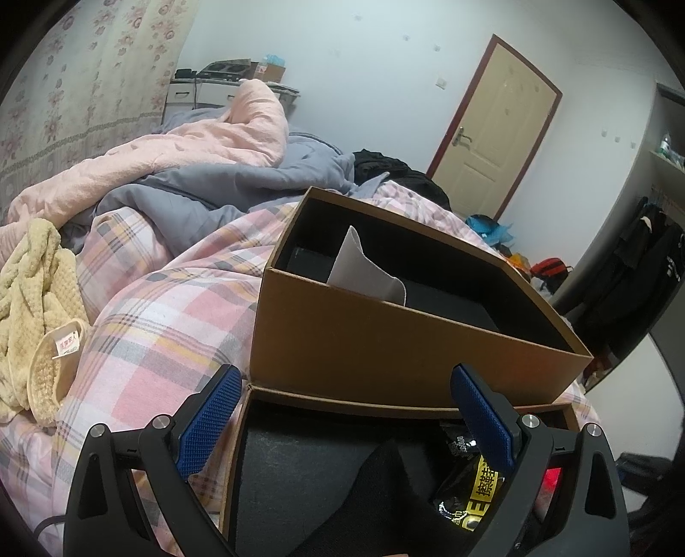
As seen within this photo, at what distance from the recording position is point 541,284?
1.32 m

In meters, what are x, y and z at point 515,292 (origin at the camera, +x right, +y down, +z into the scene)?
(0.244, 0.004, 0.321)

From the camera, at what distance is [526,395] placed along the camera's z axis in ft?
0.58

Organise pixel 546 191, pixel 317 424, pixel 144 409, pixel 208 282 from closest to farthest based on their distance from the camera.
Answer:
pixel 144 409
pixel 317 424
pixel 208 282
pixel 546 191

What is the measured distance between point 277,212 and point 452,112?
2093mm

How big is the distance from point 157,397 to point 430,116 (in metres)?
2.27

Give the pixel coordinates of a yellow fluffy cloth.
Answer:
(38,300)

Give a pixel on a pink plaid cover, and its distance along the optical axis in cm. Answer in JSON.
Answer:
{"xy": [162, 317], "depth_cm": 14.1}

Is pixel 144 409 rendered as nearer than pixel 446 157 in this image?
Yes

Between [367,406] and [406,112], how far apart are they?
2.17 m

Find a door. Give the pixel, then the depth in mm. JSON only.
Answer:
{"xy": [492, 133], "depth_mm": 1705}

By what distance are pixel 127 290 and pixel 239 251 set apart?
0.465 ft

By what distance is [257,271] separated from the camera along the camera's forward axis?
26.4cm

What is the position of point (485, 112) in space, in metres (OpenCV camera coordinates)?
(1.163, -1.468, 1.596)

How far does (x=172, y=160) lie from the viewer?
0.27m

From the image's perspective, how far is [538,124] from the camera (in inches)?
61.22

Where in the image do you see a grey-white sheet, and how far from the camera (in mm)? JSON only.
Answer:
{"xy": [364, 269], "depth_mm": 127}

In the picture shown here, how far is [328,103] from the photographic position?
1636 millimetres

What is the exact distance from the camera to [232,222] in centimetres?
29.0

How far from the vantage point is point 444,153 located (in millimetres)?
1874

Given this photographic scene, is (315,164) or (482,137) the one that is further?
(482,137)
